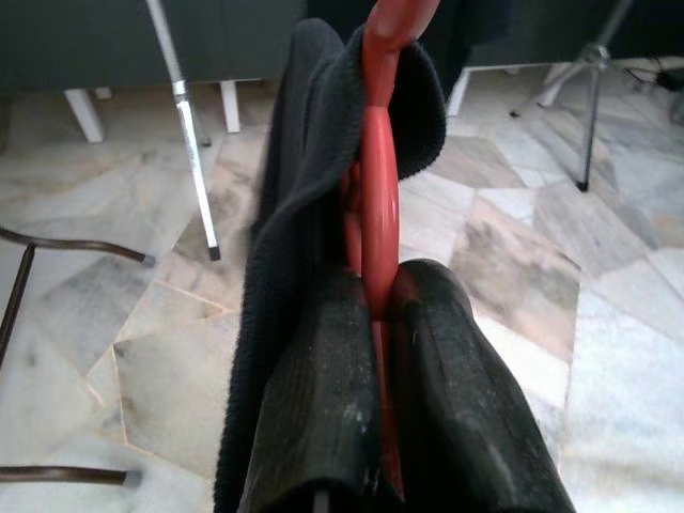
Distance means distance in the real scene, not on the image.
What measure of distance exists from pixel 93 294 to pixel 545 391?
0.972m

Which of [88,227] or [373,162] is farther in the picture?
[88,227]

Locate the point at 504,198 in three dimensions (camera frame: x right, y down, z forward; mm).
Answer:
(457, -164, 1234)

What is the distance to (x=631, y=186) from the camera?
131.8cm

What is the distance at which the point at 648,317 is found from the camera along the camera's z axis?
1.006 m

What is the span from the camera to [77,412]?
2.579 ft

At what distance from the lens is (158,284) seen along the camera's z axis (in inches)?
38.08

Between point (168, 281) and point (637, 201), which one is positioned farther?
point (637, 201)

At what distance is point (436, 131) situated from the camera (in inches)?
4.01

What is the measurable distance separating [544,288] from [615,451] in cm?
37.1

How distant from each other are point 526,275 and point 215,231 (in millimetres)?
773

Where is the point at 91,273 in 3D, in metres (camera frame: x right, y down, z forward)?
(-0.572, 0.039, 0.976)

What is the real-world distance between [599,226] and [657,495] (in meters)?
0.681

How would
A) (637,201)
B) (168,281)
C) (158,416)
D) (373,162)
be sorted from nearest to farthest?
(373,162), (158,416), (168,281), (637,201)

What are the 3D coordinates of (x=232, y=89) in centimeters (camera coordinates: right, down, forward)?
(-31.8, -47.3, 122.6)

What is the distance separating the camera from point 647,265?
111.3 centimetres

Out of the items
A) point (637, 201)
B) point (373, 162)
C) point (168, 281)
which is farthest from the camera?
point (637, 201)

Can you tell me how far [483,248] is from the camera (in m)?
1.104

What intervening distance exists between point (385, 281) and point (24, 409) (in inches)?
37.53

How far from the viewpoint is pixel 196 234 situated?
3.500 feet

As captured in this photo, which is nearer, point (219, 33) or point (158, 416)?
point (158, 416)

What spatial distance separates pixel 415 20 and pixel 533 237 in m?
1.175

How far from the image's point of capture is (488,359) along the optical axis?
6.2 cm
